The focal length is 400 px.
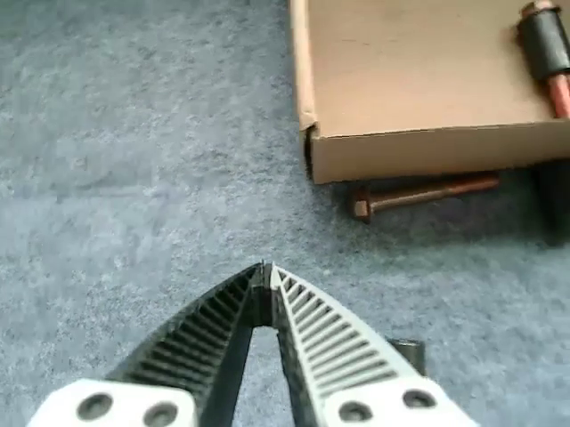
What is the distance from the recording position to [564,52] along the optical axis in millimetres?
182

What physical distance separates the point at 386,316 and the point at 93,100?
18.1 centimetres

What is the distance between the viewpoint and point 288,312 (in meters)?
0.104

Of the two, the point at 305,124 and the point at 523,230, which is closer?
the point at 305,124

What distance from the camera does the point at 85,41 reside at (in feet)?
0.716

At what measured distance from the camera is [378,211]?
0.617 feet

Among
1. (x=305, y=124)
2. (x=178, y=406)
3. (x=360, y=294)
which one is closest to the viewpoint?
(x=178, y=406)

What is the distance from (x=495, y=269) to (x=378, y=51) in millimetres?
118

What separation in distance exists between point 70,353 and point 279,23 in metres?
0.190

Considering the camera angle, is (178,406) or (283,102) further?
(283,102)

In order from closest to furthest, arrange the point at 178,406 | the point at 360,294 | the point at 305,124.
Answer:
the point at 178,406 < the point at 305,124 < the point at 360,294

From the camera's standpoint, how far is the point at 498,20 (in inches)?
7.94

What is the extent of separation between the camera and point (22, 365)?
0.615 feet

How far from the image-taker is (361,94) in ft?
0.650

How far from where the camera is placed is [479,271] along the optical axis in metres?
0.183

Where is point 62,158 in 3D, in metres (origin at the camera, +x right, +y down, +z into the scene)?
(-0.109, -0.025, 0.206)

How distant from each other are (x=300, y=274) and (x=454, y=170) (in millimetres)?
83

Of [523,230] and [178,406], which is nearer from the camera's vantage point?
[178,406]

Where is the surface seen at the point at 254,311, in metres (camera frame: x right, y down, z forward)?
(-0.007, 0.030, 0.119)

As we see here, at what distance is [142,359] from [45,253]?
13.9cm

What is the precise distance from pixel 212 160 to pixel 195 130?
19mm

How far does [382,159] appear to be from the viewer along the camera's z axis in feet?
0.530

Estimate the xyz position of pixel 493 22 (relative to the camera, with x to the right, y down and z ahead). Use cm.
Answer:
(10.7, -9.3, 20.2)
